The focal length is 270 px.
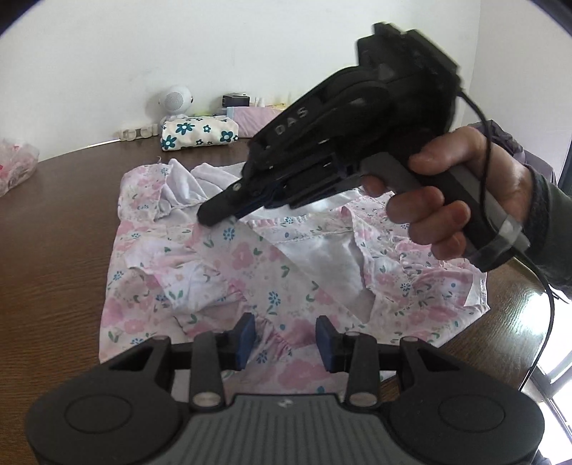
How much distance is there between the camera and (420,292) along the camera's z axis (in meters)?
0.20

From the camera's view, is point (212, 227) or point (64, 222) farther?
point (64, 222)

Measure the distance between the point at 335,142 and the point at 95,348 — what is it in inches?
8.14

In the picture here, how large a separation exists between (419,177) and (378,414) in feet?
0.44

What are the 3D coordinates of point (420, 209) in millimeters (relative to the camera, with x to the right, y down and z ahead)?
(78, -28, 138)

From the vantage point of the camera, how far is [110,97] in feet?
1.57

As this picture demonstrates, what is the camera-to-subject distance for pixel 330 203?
0.32m

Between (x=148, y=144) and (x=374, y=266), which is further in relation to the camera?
(x=148, y=144)

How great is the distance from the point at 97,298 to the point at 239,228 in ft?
0.43

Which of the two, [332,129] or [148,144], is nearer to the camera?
[332,129]

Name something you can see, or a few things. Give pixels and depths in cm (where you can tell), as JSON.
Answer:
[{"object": "brown wooden table", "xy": [54, 250]}, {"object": "floral dress", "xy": [272, 272], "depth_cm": 16.9}]

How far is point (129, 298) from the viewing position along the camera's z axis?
16.0 centimetres

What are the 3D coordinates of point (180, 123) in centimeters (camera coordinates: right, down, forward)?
(-20.6, -26.2, 44.3)

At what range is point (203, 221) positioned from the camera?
7.15 inches

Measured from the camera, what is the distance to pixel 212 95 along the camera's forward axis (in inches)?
23.90

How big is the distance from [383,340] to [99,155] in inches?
24.77

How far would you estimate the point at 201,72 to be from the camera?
0.55 meters

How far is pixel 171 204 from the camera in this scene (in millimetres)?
274
